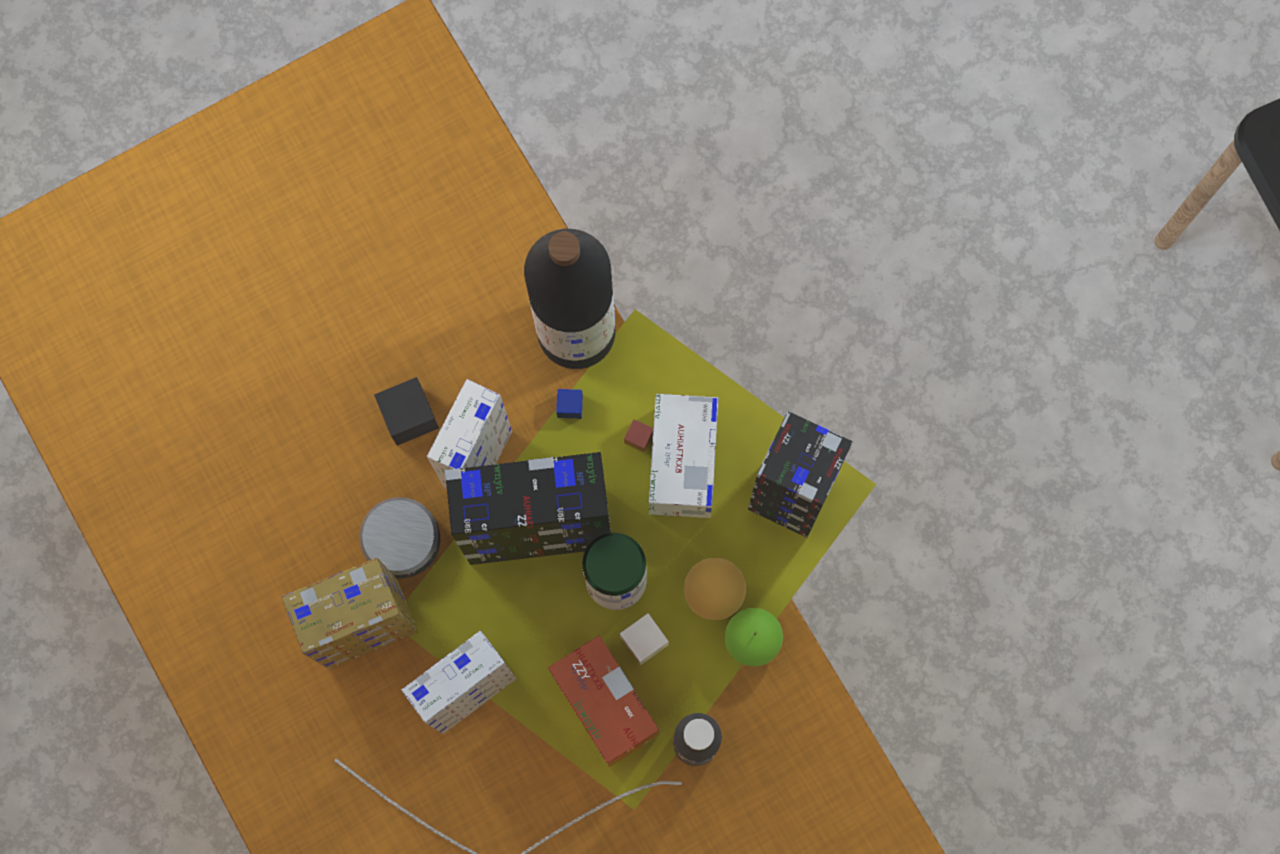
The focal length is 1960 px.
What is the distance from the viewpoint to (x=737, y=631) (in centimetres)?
207.5

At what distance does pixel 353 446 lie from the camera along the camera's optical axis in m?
2.175

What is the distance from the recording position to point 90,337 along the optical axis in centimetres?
220.4

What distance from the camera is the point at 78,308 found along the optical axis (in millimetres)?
2212

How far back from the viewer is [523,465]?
1.958m

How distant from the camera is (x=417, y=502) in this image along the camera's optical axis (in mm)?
2128

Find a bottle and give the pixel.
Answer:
[571, 297]

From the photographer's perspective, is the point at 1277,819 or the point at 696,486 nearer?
the point at 696,486

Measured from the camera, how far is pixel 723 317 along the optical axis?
3010mm

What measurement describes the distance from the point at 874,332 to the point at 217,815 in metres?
1.213

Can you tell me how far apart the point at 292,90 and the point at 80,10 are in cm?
102.8

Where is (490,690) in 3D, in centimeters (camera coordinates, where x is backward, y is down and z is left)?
(-205.6, 27.6, 15.7)

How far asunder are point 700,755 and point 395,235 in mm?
690

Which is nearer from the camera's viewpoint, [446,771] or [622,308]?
[446,771]

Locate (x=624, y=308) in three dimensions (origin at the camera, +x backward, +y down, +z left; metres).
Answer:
(-3.014, -0.182, 0.024)

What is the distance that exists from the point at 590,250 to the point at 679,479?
0.948ft

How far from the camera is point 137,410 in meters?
2.186

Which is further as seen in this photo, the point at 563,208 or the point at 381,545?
the point at 563,208
